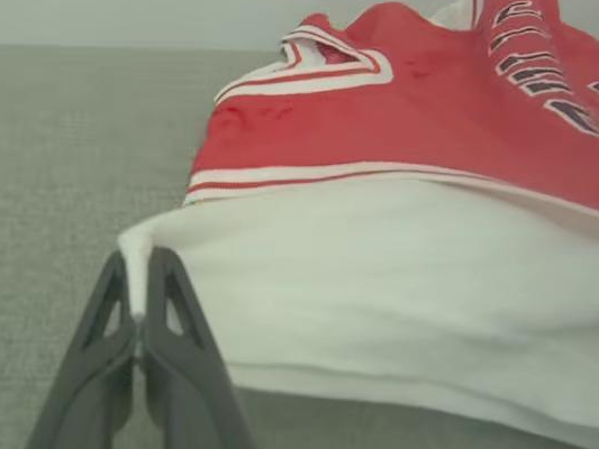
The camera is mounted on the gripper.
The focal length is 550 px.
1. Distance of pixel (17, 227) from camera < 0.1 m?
No.
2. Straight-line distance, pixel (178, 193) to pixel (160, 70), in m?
It comes to 0.125 m.
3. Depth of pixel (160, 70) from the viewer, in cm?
Its depth is about 30.2 cm.
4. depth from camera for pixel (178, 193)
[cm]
It's 20.7 cm away.
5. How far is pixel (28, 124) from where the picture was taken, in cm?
Looks like 23.5 cm.
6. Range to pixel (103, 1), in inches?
The camera is 18.9 in from pixel (103, 1).
